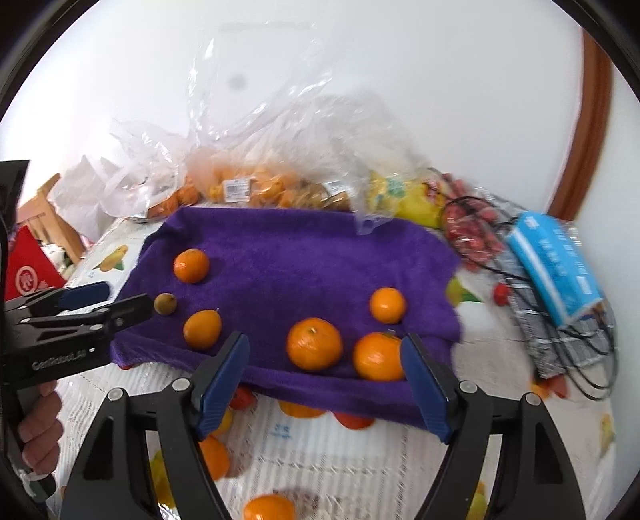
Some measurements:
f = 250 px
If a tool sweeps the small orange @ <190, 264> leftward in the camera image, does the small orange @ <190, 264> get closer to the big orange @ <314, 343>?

no

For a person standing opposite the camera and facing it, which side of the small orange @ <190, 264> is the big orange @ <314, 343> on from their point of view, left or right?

left

